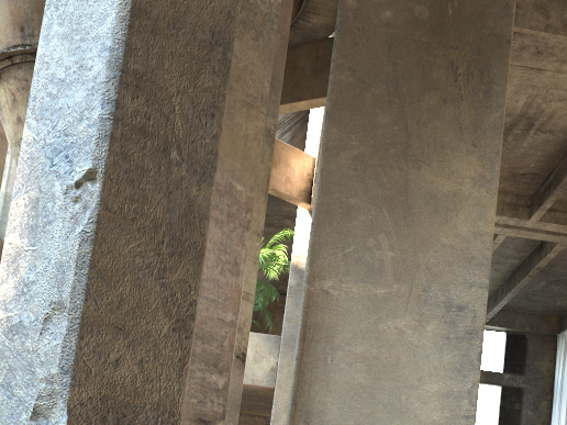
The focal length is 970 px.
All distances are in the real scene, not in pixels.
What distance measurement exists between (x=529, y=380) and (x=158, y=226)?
28.8m

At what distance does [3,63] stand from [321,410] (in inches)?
177

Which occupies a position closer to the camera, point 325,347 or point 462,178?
point 325,347

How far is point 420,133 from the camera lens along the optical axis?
606 cm

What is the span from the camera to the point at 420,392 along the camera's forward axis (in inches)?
218

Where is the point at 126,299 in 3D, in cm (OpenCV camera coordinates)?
(-32, 18, 205)

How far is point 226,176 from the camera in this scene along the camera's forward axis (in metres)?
5.17

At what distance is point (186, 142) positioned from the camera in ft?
7.35

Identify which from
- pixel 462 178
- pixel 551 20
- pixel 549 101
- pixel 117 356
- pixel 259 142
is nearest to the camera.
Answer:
pixel 117 356

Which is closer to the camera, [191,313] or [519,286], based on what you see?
[191,313]

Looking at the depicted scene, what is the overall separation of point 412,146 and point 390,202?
0.38 metres

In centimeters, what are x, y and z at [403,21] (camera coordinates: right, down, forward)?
(75, -116, 629)

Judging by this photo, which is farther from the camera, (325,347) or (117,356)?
(325,347)

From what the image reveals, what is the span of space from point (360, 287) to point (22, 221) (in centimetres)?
370

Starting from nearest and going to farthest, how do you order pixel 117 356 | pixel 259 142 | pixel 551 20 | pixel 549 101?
1. pixel 117 356
2. pixel 259 142
3. pixel 551 20
4. pixel 549 101

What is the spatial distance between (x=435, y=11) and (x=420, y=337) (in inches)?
81.7

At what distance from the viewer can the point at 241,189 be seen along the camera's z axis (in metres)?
5.23

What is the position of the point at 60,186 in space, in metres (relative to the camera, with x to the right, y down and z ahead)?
(-0.46, -0.05, 2.13)

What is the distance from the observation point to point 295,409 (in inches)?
215

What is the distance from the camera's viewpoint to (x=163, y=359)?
209cm

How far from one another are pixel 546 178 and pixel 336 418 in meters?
15.6

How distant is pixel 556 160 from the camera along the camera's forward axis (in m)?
19.3

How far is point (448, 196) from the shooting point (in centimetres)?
593
